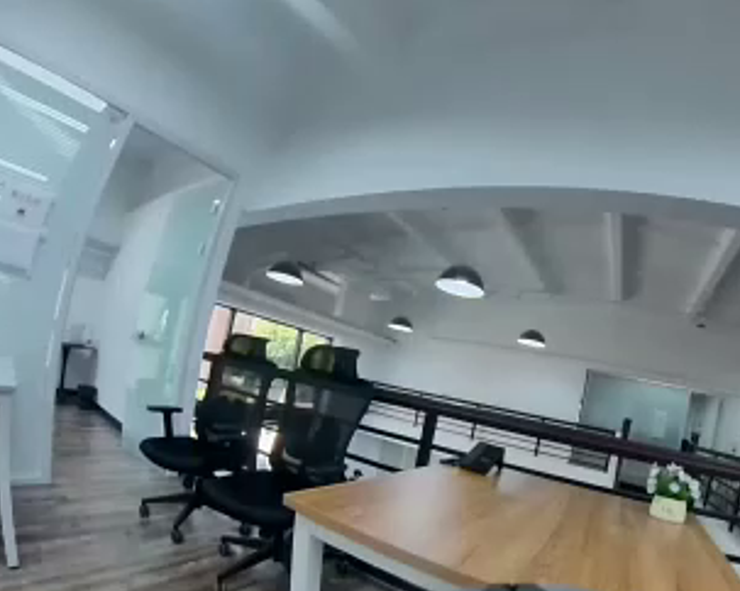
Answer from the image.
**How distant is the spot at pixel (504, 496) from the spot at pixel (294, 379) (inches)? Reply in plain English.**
The spot at pixel (294, 379) and the spot at pixel (504, 496) sit about 56.0 in from each other.

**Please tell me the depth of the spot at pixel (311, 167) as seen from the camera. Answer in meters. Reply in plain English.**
The range from the camera to the spot at pixel (311, 167) is 3.313 m.

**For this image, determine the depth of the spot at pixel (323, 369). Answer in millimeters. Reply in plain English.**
The distance between the lens and the spot at pixel (323, 369) is 2102 mm.

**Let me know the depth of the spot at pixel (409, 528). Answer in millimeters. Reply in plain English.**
The estimated depth of the spot at pixel (409, 528) from the camera is 708 mm.

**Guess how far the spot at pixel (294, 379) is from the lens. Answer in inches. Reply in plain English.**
The camera is separated from the spot at pixel (294, 379) by 84.7 in.

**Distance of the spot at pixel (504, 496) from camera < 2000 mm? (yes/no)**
Yes.

